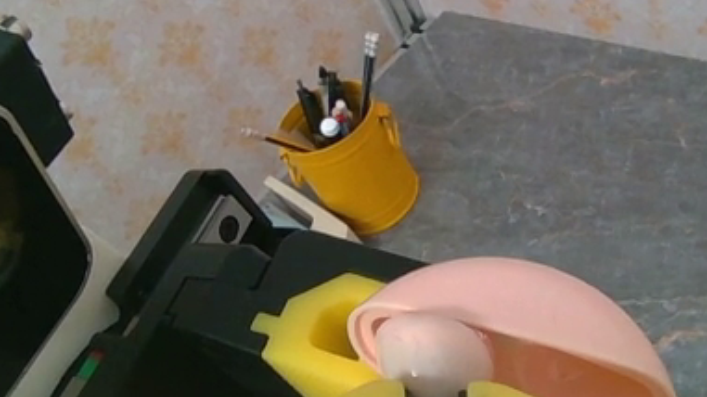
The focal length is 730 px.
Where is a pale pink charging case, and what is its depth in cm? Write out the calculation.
Position in the image: (566, 345)
Opposite edges: (374, 295), (664, 370)
Size in pixels = sqrt((664 - 374)^2 + (370 - 295)^2) = 300 px
Actual size ≈ 4.2 cm
Depth = focal length * actual size / size in pixels = 730 * 4.2 / 300 = 10.2 cm
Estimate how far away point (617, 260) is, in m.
0.573
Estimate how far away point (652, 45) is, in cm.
72.4
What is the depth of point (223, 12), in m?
0.778
